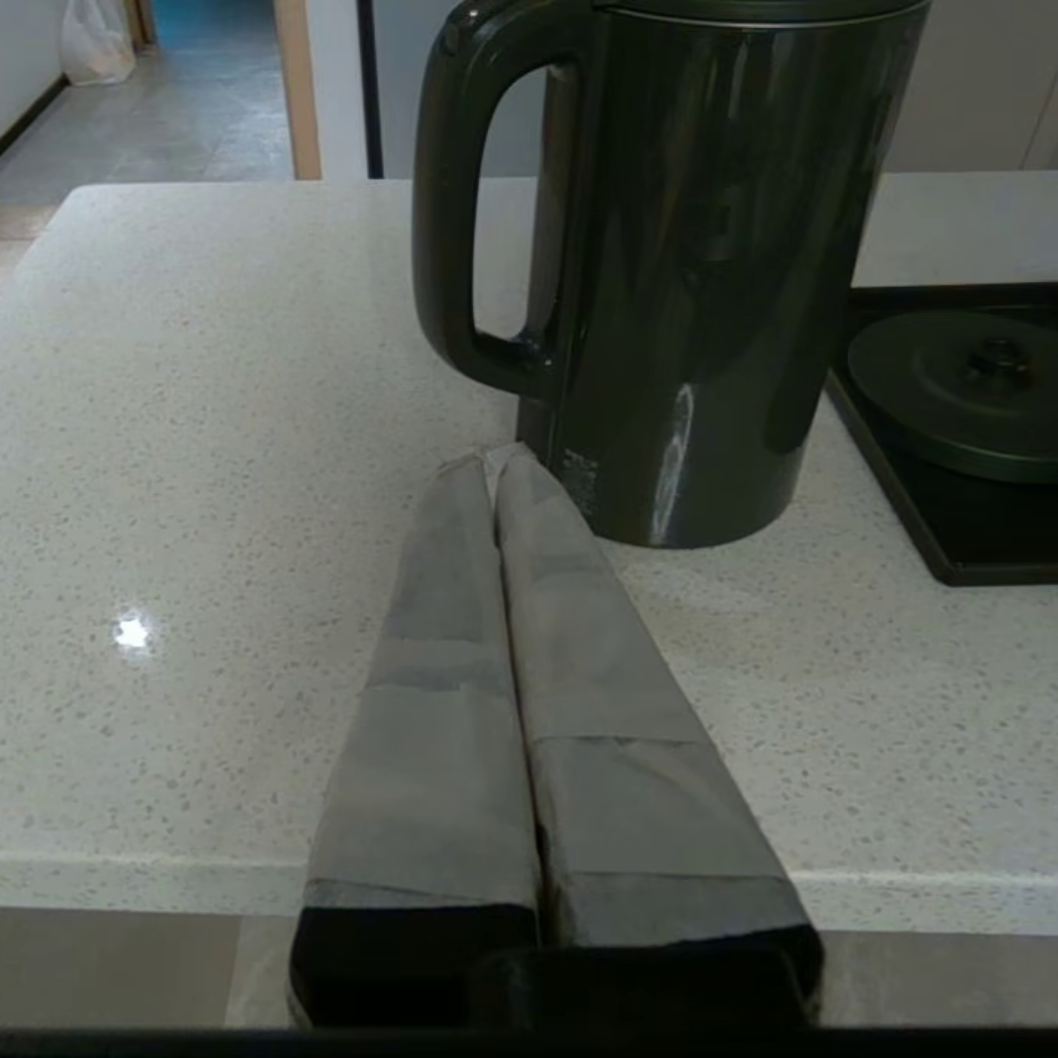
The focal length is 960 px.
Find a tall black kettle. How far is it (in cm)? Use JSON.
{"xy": [711, 265], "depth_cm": 35.9}
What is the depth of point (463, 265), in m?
0.374
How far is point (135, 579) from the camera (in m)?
0.458
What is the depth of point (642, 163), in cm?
34.8
